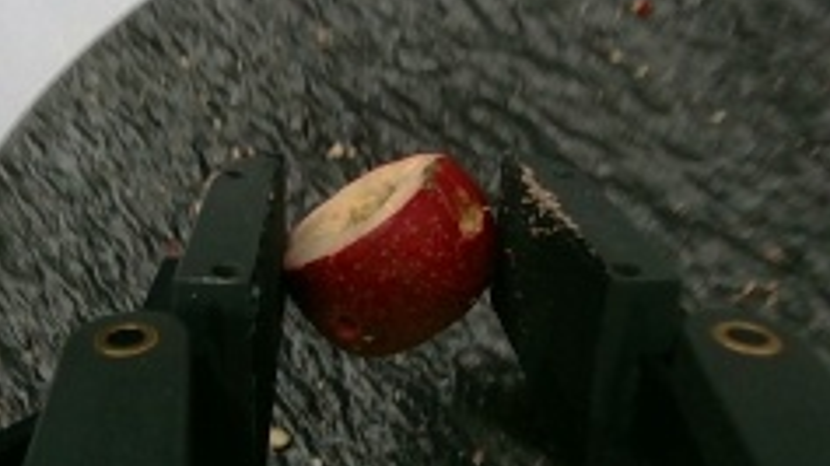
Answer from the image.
- To grasp the fruit, what opening width is needed?
- about 2.7 centimeters
- Please tell me whether the fruit or the round black plate is farther from the camera.
- the round black plate
